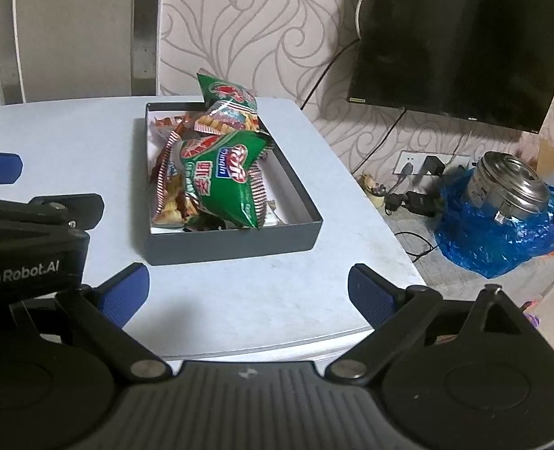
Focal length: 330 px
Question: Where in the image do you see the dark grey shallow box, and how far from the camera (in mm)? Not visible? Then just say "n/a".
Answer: (231, 242), 320 millimeters

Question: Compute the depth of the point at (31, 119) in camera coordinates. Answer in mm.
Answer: approx. 468 millimeters

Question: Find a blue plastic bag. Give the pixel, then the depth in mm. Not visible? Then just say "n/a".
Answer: (509, 221), 797 millimeters

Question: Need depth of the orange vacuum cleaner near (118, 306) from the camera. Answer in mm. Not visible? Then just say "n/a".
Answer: n/a

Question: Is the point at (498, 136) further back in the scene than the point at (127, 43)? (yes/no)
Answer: yes

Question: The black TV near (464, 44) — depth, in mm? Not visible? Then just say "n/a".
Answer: approx. 701 millimeters

